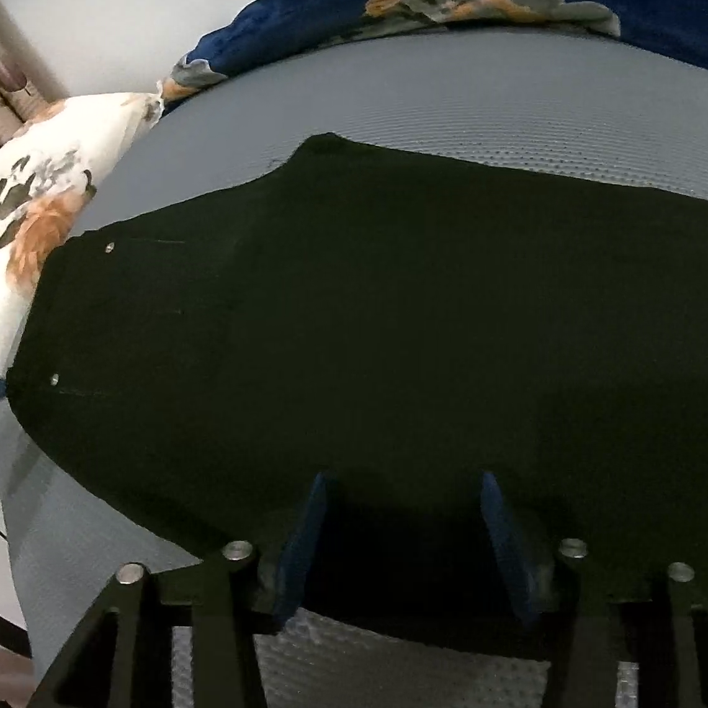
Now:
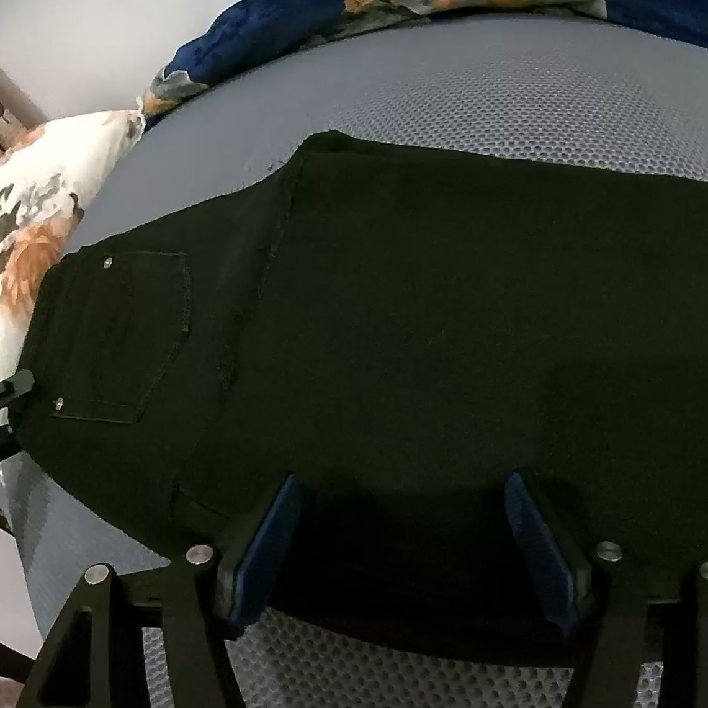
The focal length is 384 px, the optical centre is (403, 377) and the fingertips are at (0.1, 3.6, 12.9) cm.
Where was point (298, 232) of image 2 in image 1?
[293, 228]
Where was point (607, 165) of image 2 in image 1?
[598, 178]
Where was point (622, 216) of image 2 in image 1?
[602, 225]
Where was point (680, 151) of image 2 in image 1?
[671, 167]
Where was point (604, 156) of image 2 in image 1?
[595, 169]
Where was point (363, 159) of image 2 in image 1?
[361, 159]
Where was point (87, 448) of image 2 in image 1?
[81, 425]
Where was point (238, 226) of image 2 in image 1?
[236, 219]
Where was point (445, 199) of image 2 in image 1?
[434, 201]
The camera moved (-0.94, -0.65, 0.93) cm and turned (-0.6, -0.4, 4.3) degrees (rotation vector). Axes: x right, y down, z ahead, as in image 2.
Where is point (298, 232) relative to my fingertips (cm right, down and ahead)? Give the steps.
Same point in image 1: (293, 228)
Lens distortion: too large to triangulate
Depth by eye ≈ 18.3 cm
Right of the camera ≈ -5.4 cm
Down from the camera ≈ -7.5 cm
Offset = (right, down, depth) − fingertips = (-5.4, -7.5, 18.3) − (0.1, 3.6, 12.9) = (-5.5, -11.1, 5.4) cm
Is that point where the fingertips would close? no
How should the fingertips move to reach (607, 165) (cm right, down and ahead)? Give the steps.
Same point in image 1: (598, 178)
Lens distortion: too large to triangulate
Depth by eye ≈ 16.2 cm
Right of the camera ≈ 11.1 cm
Down from the camera ≈ -11.4 cm
Offset = (right, down, depth) − fingertips = (11.1, -11.4, 16.2) − (0.1, 3.6, 12.9) = (11.0, -15.0, 3.3) cm
Is that point where the fingertips would close? no
